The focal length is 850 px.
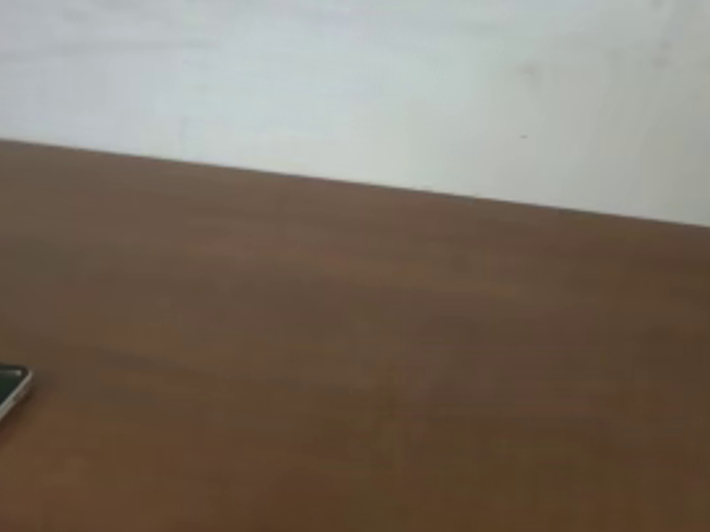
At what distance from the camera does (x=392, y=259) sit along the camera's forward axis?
1.818 ft

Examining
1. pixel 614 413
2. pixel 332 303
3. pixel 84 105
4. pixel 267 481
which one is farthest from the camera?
pixel 84 105

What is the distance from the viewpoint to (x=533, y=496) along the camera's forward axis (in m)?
0.35

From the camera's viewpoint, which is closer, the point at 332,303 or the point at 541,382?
the point at 541,382

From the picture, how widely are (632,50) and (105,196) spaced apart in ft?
1.27

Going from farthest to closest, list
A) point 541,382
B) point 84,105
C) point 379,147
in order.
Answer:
point 84,105 > point 379,147 > point 541,382

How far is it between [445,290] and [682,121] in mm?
211

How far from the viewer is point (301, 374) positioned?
1.448 feet

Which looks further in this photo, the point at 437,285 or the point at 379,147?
the point at 379,147

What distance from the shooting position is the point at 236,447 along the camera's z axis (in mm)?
392

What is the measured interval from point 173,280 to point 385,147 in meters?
0.20

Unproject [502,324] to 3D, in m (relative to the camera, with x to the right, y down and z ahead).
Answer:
(0.085, 0.034, 0.480)

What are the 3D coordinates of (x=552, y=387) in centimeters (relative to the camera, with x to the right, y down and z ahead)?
(10.1, 6.2, 42.3)

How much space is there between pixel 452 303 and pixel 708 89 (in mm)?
234

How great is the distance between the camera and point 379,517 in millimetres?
347

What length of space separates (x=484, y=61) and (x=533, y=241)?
0.431ft

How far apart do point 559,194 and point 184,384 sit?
0.31 metres

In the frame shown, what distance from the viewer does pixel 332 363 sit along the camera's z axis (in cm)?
45.0

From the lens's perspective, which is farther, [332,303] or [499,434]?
[332,303]

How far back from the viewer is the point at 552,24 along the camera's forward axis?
56.3 centimetres

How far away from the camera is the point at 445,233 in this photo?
1.934 feet

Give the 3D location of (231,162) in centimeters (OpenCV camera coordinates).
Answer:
(-9.3, -8.1, 69.7)

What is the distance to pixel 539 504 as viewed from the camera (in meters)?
0.35
